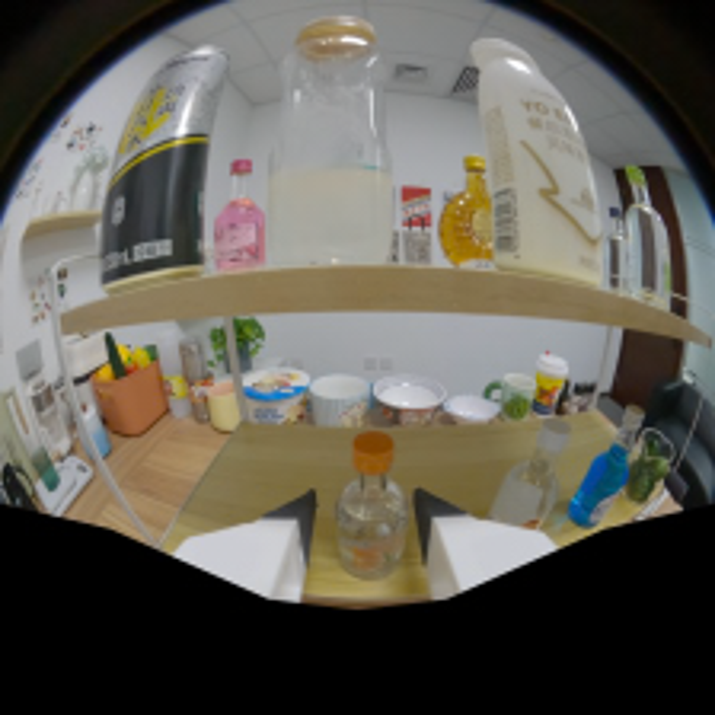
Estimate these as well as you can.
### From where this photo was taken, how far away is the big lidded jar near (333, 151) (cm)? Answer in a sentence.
The range from the camera to the big lidded jar near (333, 151) is 6.8 cm.

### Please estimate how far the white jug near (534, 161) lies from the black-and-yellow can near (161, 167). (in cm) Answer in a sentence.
The distance of the white jug near (534, 161) from the black-and-yellow can near (161, 167) is about 14.1 cm.

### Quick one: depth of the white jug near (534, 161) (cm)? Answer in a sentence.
In camera coordinates, the white jug near (534, 161) has a depth of 6.4 cm.

